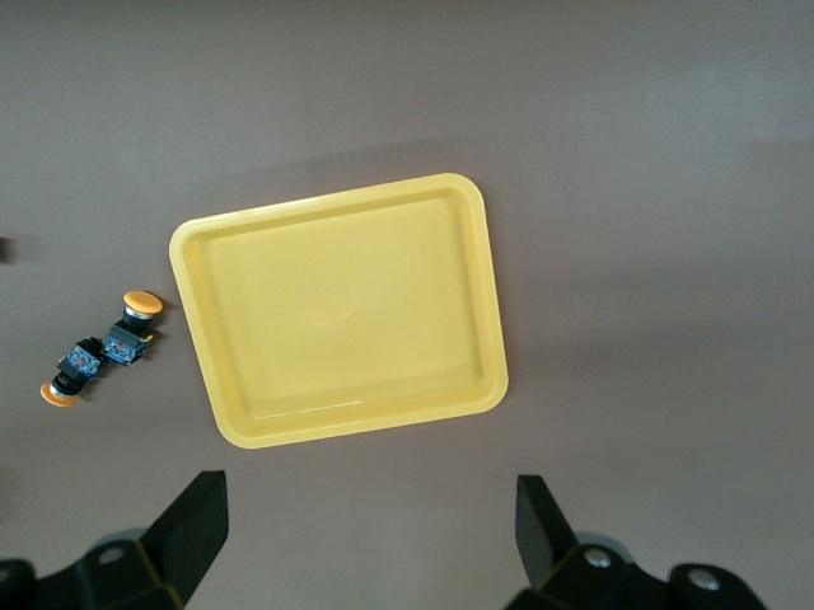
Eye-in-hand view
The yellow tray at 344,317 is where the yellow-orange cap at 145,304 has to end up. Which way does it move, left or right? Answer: right
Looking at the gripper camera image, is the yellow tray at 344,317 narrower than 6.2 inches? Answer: no
